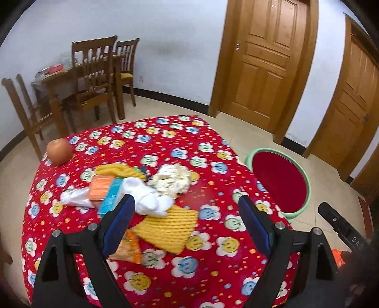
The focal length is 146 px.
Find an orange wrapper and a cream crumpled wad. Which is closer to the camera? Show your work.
Orange wrapper: pixel (129, 248), depth ≈ 15.4 cm
Cream crumpled wad: pixel (171, 179), depth ≈ 23.1 cm
Compare the depths: 15.4 < 23.1
Closer: orange wrapper
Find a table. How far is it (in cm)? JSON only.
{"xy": [166, 139], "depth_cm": 38.1}
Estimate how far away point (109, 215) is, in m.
0.077
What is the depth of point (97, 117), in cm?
146.4
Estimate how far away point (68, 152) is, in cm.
27.5
